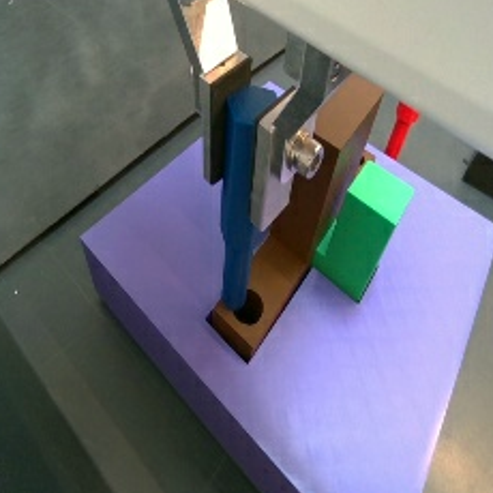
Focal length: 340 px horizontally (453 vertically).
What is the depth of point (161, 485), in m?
0.210
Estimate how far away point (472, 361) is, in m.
0.265
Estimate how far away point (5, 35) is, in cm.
28.3
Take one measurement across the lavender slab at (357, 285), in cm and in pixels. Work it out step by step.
Actual size: about 24.4 cm
Edge pixels: (199, 417), (458, 202)
Apparent size = sqrt((458 - 199)^2 + (417 - 202)^2) = 337 px
